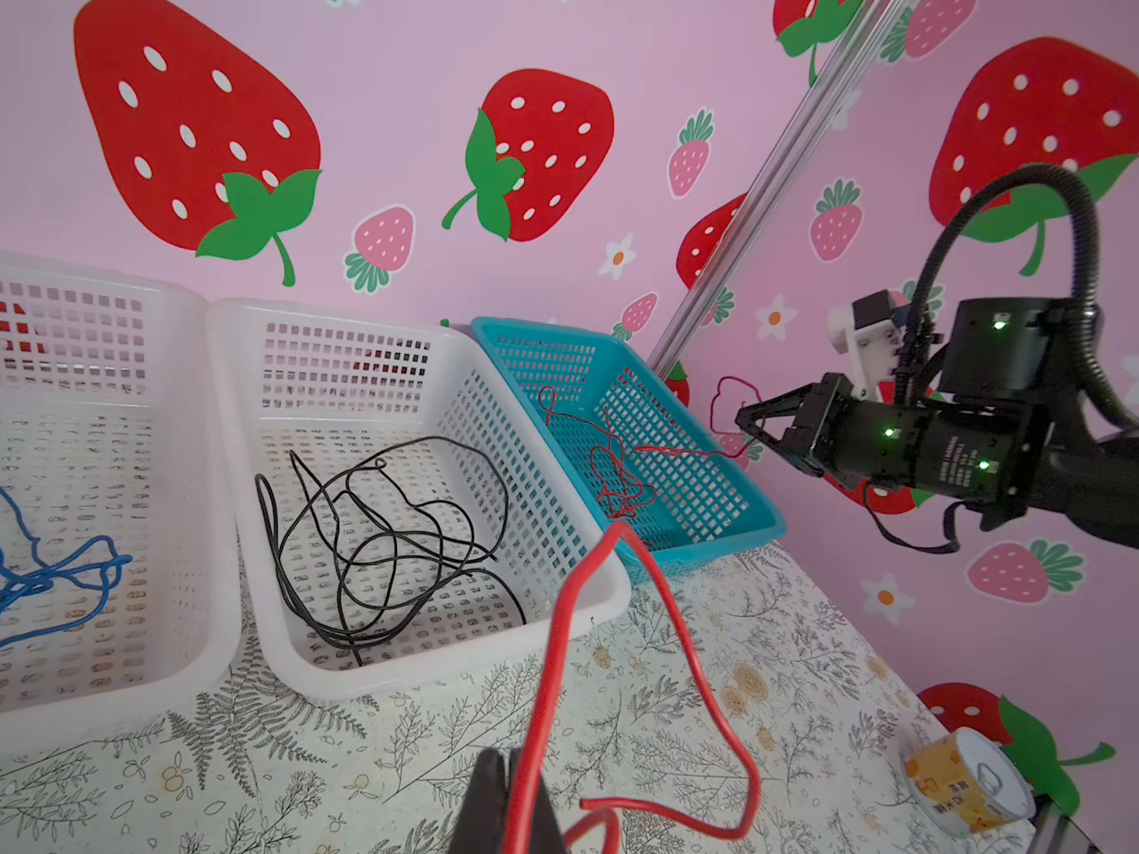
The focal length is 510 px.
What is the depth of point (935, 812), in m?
0.490
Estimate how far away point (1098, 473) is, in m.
0.289
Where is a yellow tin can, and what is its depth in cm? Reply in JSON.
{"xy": [971, 782], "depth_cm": 46.5}
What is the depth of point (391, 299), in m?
0.610
